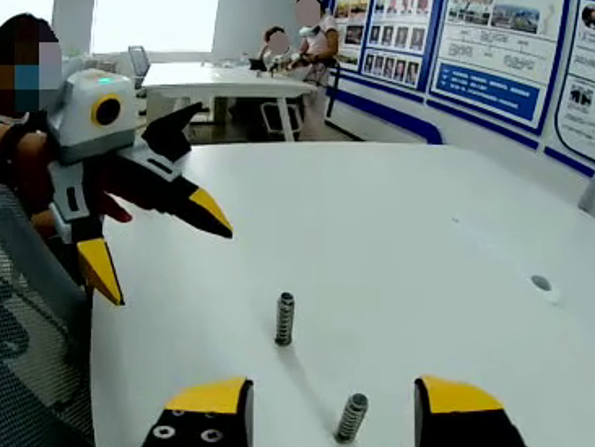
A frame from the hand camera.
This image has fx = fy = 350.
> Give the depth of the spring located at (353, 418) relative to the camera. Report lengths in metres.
The spring located at (353, 418) sits about 0.21 meters away.
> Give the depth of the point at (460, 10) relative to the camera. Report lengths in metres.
The point at (460, 10) sits about 2.19 meters away.
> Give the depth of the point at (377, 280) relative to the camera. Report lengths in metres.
The point at (377, 280) sits about 0.42 meters away.
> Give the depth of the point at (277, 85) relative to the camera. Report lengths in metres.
The point at (277, 85) sits about 2.15 meters away.
